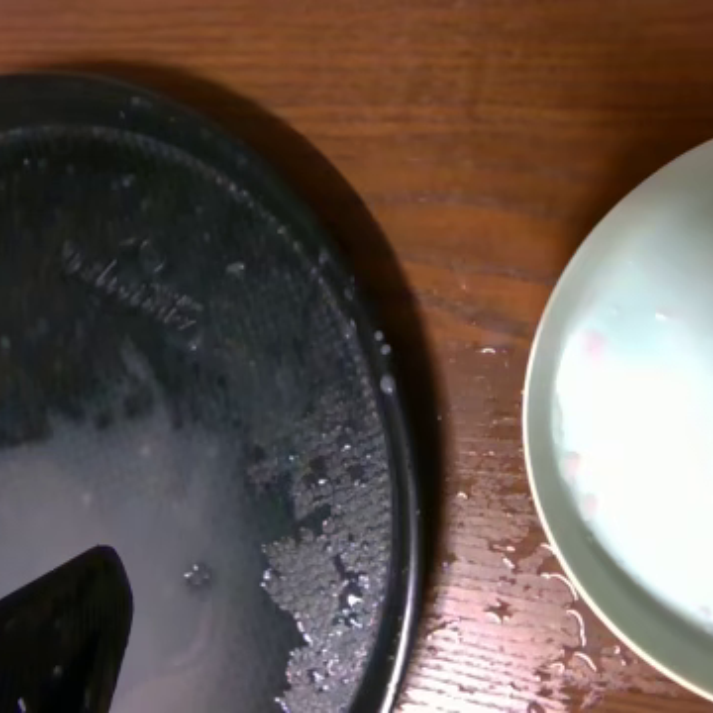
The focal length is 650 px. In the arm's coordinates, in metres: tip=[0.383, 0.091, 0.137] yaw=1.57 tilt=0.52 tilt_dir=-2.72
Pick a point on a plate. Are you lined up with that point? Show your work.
Plate: at (712, 416)
Going straight down, the gripper lands at: (520, 466)
Offset right in the picture ≈ 0.065 m
Offset up in the picture ≈ 0.020 m
Picture right, in the arm's axes = (cos(yaw), sin(yaw)) = (cos(1.57), sin(1.57)) = (0.001, 1.000)
Picture up, in the arm's axes = (-sin(yaw), cos(yaw)) = (-1.000, 0.001)
Move = offset right * picture right + offset up * picture up = 0.065 * (0.001, 1.000) + 0.020 * (-1.000, 0.001) = (-0.020, 0.065) m
Goal = tip + move = (0.383, 0.091) + (-0.020, 0.065) = (0.363, 0.156) m
Length of the move = sqrt((-0.020)^2 + 0.065^2) = 0.068 m
Lined up (within 0.02 m)? 0.068 >= 0.02, so no
